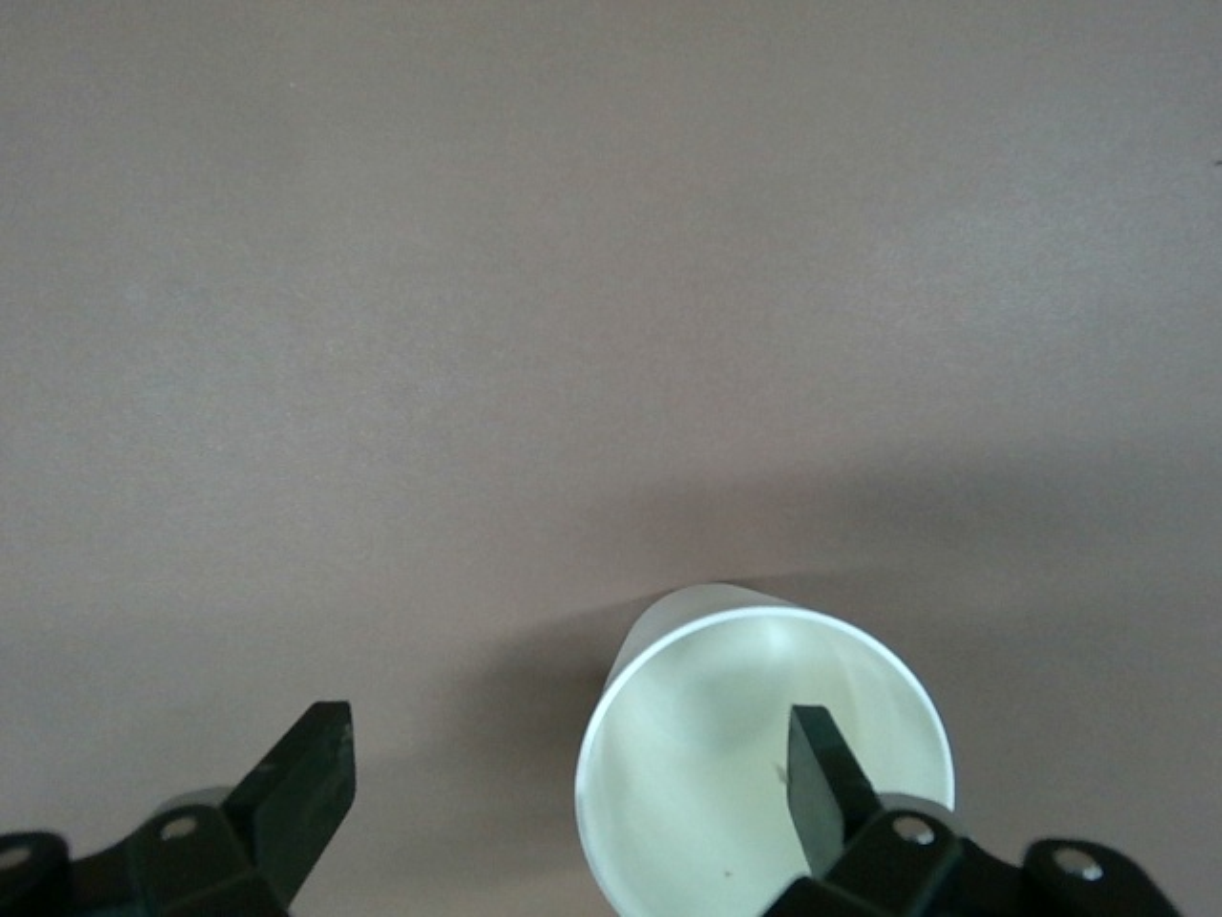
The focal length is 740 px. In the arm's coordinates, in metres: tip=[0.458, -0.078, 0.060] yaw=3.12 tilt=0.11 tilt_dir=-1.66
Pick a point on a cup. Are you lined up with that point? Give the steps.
Cup: pixel (684, 830)
Going straight down, the gripper lands at: (583, 669)
Error right in the image ≈ 0.028 m
Error up in the image ≈ -0.034 m
Image right, in the arm's axes = (cos(yaw), sin(yaw)) = (cos(3.12), sin(3.12)) = (-1.000, 0.022)
Image up, in the arm's axes = (-sin(yaw), cos(yaw)) = (-0.022, -1.000)
Move = error right * image right + error up * image up = 0.028 * (-1.000, 0.022) + (-0.034) * (-0.022, -1.000) = (-0.027, 0.035) m
Goal = tip + move = (0.458, -0.078) + (-0.027, 0.035) = (0.431, -0.043) m
Distance to move = sqrt((-0.027)^2 + 0.035^2) = 0.044 m
Lined up (within 0.02 m)? 0.044 >= 0.02, so no
